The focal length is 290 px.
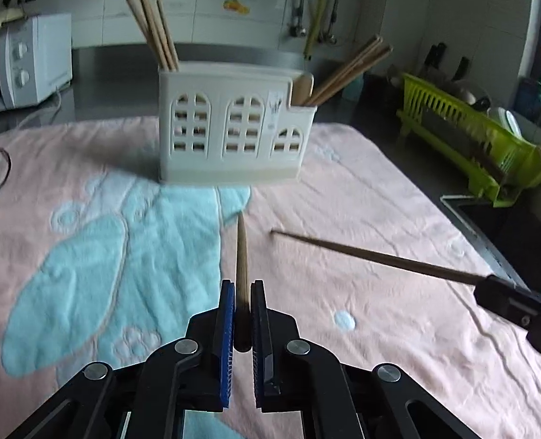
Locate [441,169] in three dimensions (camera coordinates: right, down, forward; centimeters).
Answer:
(43.9, -12.5, 65.2)

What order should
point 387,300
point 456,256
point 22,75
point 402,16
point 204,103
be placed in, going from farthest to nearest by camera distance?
point 402,16 > point 22,75 > point 456,256 > point 204,103 > point 387,300

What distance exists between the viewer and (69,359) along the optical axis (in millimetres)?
160

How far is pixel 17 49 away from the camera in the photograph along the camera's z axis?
0.418 metres

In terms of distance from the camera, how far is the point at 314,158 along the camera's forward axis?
1.582 feet

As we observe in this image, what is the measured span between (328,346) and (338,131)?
50.5 cm

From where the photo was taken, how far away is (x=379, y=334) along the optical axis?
9.27 inches

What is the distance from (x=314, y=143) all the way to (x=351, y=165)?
0.089 meters

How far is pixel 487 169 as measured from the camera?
0.515m

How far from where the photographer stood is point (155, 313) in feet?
0.698

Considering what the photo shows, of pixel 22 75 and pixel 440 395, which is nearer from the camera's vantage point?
pixel 440 395

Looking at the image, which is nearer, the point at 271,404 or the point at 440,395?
the point at 271,404

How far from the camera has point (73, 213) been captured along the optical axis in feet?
0.905

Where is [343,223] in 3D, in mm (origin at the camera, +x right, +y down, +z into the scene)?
(89, 5, 352)

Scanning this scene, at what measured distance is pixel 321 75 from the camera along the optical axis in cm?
110.5

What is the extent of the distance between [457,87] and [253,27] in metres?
0.737

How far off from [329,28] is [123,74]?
2.644ft

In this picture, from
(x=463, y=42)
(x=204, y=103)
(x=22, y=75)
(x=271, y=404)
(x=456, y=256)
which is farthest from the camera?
(x=463, y=42)

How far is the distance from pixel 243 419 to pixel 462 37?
124.2 cm

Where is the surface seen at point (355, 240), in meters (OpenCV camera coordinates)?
(0.099, 0.024, 0.331)

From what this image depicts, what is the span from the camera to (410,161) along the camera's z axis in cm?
62.9

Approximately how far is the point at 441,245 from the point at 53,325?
0.450m

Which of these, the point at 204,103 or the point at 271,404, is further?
the point at 204,103
